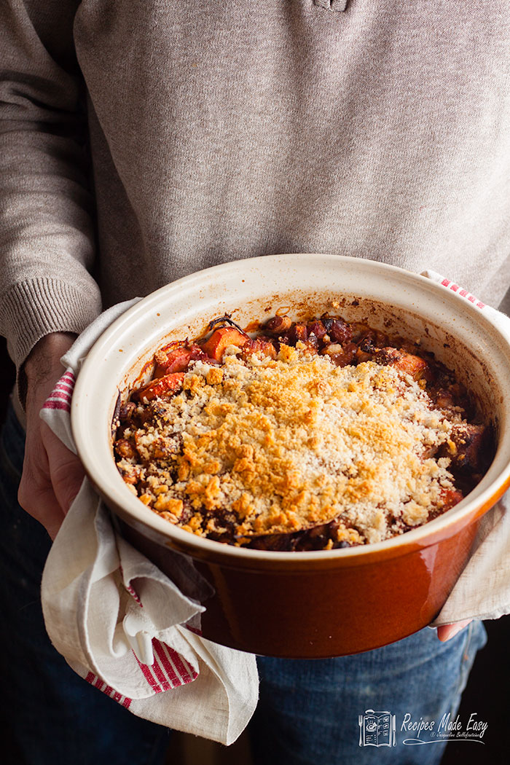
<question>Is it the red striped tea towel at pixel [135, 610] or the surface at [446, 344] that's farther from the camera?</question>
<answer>the surface at [446, 344]</answer>
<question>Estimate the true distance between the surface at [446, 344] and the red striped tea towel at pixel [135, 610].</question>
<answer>263 millimetres</answer>
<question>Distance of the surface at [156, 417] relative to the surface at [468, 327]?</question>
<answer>209 millimetres</answer>
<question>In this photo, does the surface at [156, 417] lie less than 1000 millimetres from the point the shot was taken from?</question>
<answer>yes</answer>
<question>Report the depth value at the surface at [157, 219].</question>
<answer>665 millimetres</answer>
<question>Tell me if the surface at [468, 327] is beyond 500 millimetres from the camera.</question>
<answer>yes</answer>
